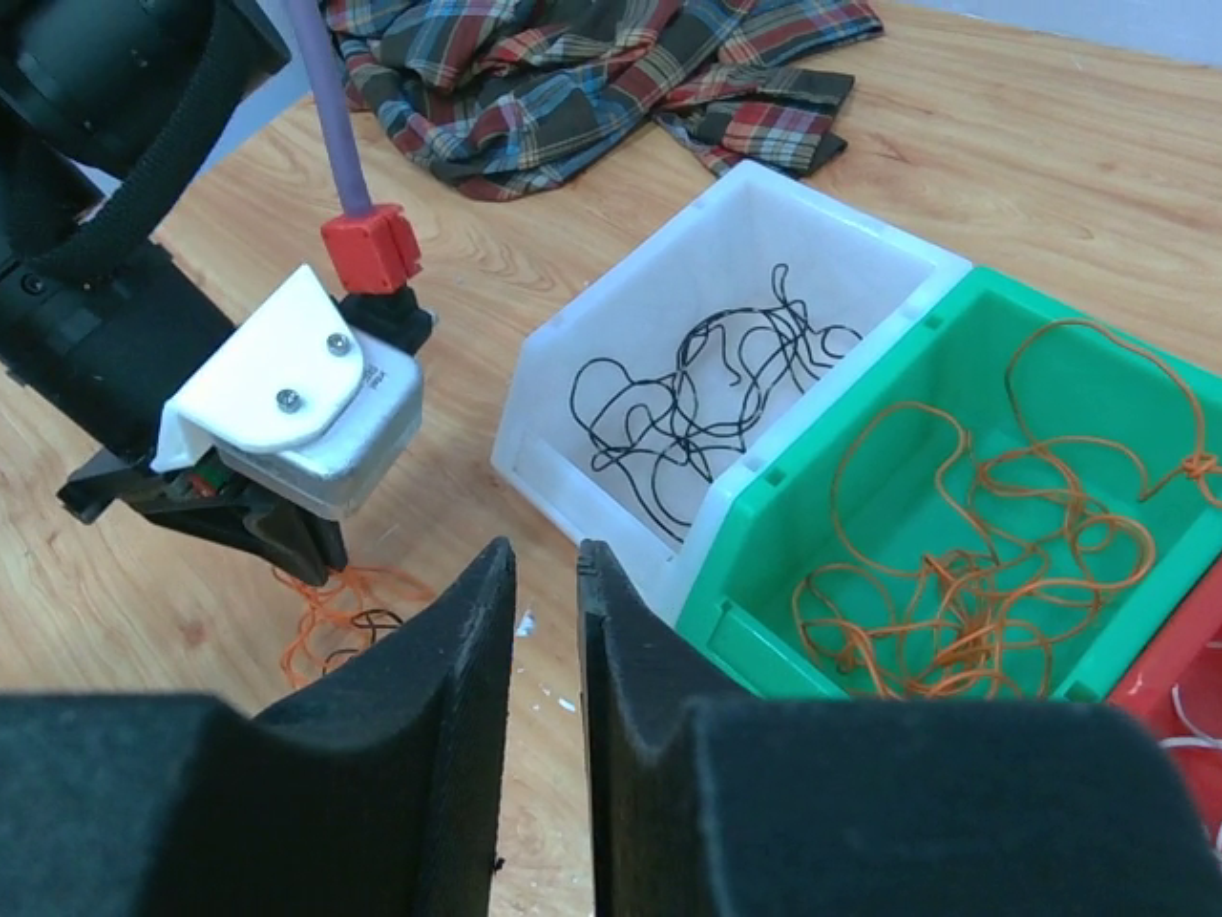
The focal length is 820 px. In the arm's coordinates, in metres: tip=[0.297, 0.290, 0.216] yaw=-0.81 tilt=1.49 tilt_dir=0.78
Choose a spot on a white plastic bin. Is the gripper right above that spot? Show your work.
White plastic bin: at (867, 276)
Going straight down, the gripper lands at: (684, 811)
Offset right in the picture ≈ 0.101 m
Offset up in the picture ≈ 0.197 m
Picture right, in the arm's axes = (cos(yaw), sin(yaw)) = (cos(-0.81), sin(-0.81)) = (0.689, -0.724)
Picture up, in the arm's axes = (-sin(yaw), cos(yaw)) = (0.724, 0.689)
Move = offset right * picture right + offset up * picture up = 0.101 * (0.689, -0.724) + 0.197 * (0.724, 0.689) = (0.212, 0.063) m
New position = tip + move = (0.297, 0.290) + (0.212, 0.063) = (0.509, 0.353) m
Length of the move = sqrt(0.212^2 + 0.063^2) = 0.221 m
Lined up (within 0.02 m)? 0.221 >= 0.02, so no
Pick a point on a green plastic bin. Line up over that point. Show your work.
Green plastic bin: at (1093, 392)
Going straight down, the gripper lands at: (684, 811)
Offset right in the picture ≈ 0.168 m
Offset up in the picture ≈ 0.126 m
Picture right, in the arm's axes = (cos(yaw), sin(yaw)) = (cos(-0.81), sin(-0.81)) = (0.689, -0.724)
Picture up, in the arm's axes = (-sin(yaw), cos(yaw)) = (0.724, 0.689)
Move = offset right * picture right + offset up * picture up = 0.168 * (0.689, -0.724) + 0.126 * (0.724, 0.689) = (0.207, -0.035) m
New position = tip + move = (0.297, 0.290) + (0.207, -0.035) = (0.504, 0.255) m
Length of the move = sqrt(0.207^2 + (-0.035)^2) = 0.210 m
Already lined up (within 0.02 m)? 0.210 >= 0.02, so no
